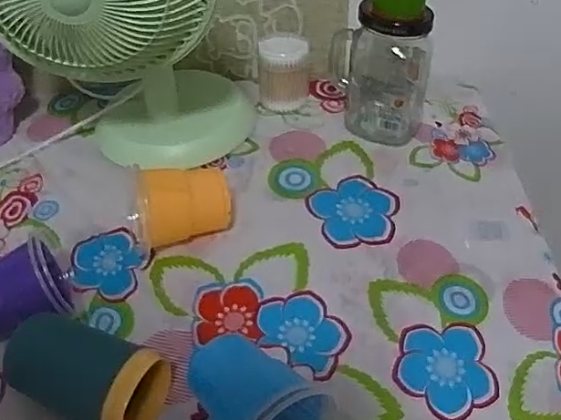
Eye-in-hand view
Prompt: If every pixel's x is replaced by the image width minus x, which side of the orange cup at pixel [183, 202] does the green desk fan land on, right or left?
Options: left | right
Response: right

Prompt: If the purple cup at pixel [15, 291] must end up exactly halfway across the photo, which way does it travel, right or left?
Options: right | left
Response: right

Prompt: Would pushing the blue cup at pixel [261, 398] to the left, as seen from the camera, move it toward the green desk fan?
Options: no | yes
Response: yes

Prompt: If the arm must stay on the far side of the purple cup at pixel [15, 291] from the blue cup at pixel [261, 398], which side of the purple cup at pixel [15, 291] should it be on, left or right?
Options: right | left
Response: left

Prompt: If you swept your gaze across the photo from one side edge to the other, which edge, right or left, should you start from to reach the orange cup at pixel [183, 202] as early as possible?
Options: right | left
Response: left

